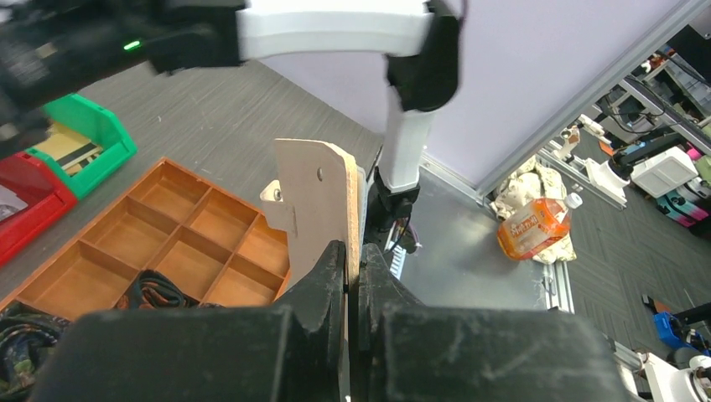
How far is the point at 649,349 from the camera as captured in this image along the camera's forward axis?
2419mm

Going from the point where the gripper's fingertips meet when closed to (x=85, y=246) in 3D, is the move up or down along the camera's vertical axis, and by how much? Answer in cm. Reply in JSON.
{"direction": "down", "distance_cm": 3.6}

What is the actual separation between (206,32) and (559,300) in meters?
0.93

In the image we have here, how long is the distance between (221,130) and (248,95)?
13.6 centimetres

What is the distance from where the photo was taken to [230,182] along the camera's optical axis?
25.38 inches

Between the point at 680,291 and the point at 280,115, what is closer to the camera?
the point at 280,115

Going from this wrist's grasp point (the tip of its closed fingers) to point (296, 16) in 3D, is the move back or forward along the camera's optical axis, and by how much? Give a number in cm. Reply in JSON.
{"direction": "forward", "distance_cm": 15.8}

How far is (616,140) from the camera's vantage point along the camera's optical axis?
119.6 cm

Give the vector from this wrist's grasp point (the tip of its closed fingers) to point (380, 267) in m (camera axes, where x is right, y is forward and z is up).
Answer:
(0.010, -0.038, -0.002)

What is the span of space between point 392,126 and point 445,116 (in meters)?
0.43

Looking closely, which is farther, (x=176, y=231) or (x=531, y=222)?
(x=531, y=222)

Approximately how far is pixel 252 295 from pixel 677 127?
0.98 m

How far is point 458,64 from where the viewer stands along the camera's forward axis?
39.0cm

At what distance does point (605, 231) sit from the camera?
3.18 metres

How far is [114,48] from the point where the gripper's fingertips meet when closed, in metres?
0.26

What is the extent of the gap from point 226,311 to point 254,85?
870mm

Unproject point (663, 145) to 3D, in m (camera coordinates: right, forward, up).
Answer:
(1.019, 1.183, 0.192)

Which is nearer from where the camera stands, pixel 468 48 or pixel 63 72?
pixel 63 72

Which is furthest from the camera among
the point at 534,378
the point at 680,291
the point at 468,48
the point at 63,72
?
the point at 680,291

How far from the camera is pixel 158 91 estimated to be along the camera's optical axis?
0.69 metres

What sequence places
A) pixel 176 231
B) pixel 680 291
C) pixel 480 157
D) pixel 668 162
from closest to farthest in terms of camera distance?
1. pixel 176 231
2. pixel 480 157
3. pixel 680 291
4. pixel 668 162

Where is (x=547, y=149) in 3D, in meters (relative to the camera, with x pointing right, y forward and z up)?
(0.711, 1.334, 0.200)

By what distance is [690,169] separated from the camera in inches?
144.95

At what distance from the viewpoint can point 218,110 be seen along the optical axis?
732mm

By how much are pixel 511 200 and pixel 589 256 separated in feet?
7.75

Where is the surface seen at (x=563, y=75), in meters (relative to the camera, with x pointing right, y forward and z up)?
(0.433, 0.749, 0.266)

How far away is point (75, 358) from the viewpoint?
0.03 metres
